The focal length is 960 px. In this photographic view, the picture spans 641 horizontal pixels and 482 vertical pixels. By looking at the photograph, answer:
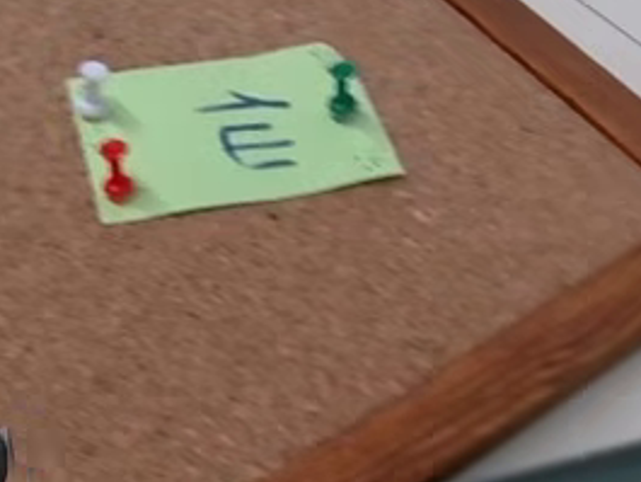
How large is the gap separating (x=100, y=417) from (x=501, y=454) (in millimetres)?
90

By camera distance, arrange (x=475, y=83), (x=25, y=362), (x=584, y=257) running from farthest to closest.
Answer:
(x=475, y=83), (x=584, y=257), (x=25, y=362)

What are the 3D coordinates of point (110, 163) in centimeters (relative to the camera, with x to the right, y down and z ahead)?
(-4.9, -1.8, 22.4)

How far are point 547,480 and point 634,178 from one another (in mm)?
96

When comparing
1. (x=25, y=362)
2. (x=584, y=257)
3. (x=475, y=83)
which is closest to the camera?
(x=25, y=362)

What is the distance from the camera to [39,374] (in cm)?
19.5

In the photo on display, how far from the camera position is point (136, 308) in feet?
0.689

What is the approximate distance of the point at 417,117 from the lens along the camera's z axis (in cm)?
26.3

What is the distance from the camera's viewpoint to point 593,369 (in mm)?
221

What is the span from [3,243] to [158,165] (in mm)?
43

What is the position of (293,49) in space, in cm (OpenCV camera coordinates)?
(-0.8, -5.2, 27.0)

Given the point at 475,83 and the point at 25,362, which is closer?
the point at 25,362

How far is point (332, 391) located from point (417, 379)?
0.77 inches

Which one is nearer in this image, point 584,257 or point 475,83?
point 584,257

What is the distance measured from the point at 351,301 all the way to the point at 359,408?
0.028m

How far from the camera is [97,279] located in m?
0.213

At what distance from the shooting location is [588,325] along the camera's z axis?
226 millimetres

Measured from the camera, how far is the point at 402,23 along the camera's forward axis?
0.942 ft

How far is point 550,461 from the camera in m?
0.214

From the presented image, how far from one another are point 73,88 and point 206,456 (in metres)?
0.110

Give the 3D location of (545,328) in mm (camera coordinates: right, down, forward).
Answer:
(52, 21, 223)

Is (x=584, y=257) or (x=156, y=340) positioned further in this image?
(x=584, y=257)

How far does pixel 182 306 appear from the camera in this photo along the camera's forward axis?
0.213m
